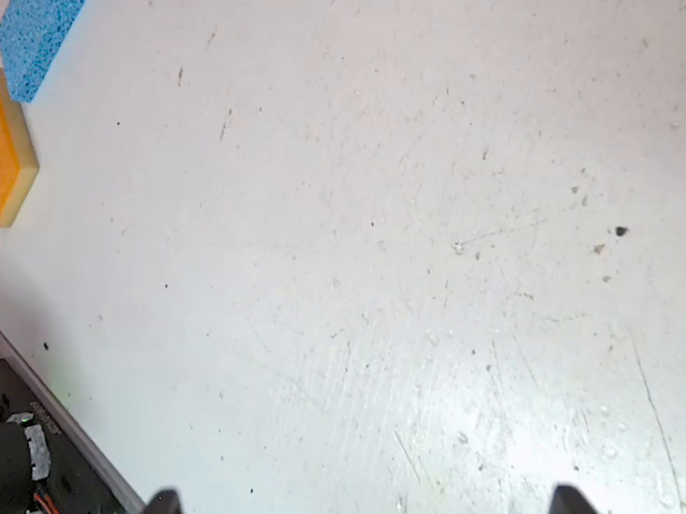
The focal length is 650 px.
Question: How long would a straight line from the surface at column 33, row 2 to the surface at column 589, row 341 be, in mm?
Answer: Approximately 478 millimetres.

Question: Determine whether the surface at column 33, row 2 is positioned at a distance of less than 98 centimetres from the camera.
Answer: Yep.

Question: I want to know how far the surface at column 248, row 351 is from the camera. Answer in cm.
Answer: I'd say 34.6 centimetres.

